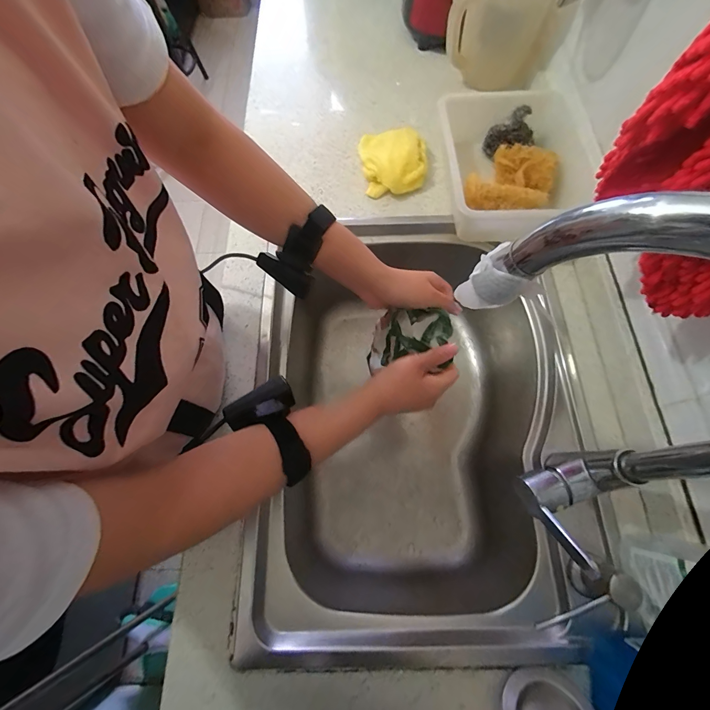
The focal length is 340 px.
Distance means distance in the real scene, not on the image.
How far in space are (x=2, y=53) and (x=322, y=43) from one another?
2.572 feet

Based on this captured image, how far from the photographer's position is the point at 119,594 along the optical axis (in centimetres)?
91.5

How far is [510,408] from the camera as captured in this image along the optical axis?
573mm

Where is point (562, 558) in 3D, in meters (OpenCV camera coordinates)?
(0.236, 0.232, 0.385)

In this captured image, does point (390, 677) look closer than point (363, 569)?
Yes

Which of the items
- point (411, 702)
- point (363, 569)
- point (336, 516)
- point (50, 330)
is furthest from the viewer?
point (336, 516)

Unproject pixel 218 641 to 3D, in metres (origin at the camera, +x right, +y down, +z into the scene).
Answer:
(-0.143, 0.302, 0.356)

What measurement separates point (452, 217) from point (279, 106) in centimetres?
42.2

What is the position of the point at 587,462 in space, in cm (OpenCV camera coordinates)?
(23.2, 10.8, 33.9)

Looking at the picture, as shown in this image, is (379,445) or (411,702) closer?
(411,702)

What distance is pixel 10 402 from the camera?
16.5 centimetres

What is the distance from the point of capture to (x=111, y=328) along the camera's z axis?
218 millimetres

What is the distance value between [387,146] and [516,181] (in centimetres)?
21.2

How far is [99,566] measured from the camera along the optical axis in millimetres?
219

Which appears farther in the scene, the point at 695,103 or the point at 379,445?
the point at 379,445

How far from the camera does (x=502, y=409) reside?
585mm

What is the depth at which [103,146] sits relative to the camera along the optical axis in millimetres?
217

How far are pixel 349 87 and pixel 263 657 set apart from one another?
918 millimetres

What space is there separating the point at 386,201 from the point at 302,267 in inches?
9.69

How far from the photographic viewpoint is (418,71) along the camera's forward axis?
2.158 ft

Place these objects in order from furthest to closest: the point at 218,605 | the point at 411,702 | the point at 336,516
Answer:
1. the point at 336,516
2. the point at 218,605
3. the point at 411,702

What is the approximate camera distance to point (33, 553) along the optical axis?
0.17 meters

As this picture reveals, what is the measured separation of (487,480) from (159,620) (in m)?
0.88
